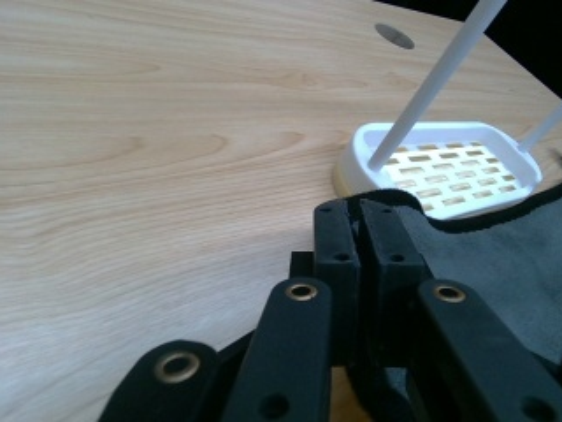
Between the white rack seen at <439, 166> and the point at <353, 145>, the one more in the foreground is the point at <353, 145>.
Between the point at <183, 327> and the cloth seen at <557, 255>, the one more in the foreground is the point at <183, 327>.
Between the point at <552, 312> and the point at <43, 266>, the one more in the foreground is the point at <43, 266>.
